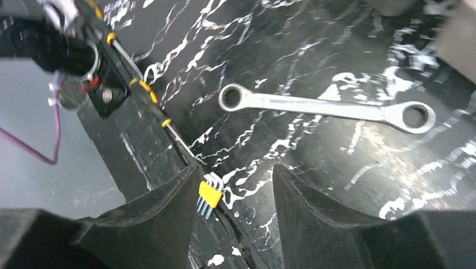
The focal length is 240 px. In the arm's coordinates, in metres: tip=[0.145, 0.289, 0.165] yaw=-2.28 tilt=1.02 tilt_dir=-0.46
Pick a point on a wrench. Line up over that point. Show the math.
Wrench: pixel (237, 98)
Where the gripper would land: (281, 164)
Gap right in the image ≈ -0.055 m
Gap up in the image ≈ 0.084 m
Image right, in the arm's axes = (cos(yaw), sin(yaw)) = (cos(-2.28), sin(-2.28)) = (-0.651, -0.759)
Image up, in the arm's axes = (-sin(yaw), cos(yaw)) = (0.759, -0.651)
Move = gap right · image right + gap up · image up = -0.055 · (-0.651, -0.759) + 0.084 · (0.759, -0.651) = (0.100, -0.013) m
New position = tip + move = (0.145, 0.289) + (0.100, -0.013) = (0.245, 0.276) m
Distance to move = √(0.100² + (-0.013)²) = 0.101 m
Lined up before moving (within 0.02 m)? 0.101 ≥ 0.02, so no
